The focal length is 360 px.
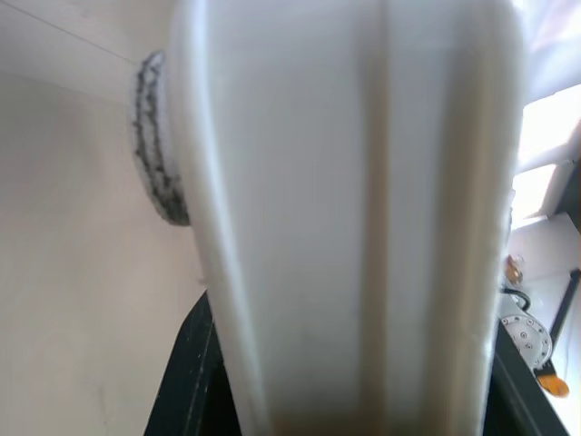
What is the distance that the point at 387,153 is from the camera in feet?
0.201

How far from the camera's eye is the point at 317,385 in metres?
0.061

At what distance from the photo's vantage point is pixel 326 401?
0.200 feet

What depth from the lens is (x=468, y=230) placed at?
6.5 centimetres

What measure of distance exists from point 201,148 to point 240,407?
0.045 m

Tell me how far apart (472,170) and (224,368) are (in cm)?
5.5

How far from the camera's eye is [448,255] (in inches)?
2.60

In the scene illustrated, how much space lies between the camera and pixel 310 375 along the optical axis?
0.198ft

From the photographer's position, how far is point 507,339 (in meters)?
0.070

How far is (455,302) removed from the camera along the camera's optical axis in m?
0.067

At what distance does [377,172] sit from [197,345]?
0.044 metres

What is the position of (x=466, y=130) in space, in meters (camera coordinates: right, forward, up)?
(0.030, 0.060, 0.015)

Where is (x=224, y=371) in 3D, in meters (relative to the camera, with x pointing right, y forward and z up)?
(-0.011, 0.061, -0.026)

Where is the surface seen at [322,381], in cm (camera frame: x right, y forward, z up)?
(0.5, 6.1, -2.8)

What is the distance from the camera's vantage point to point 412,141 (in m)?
0.061

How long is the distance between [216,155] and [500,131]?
48mm
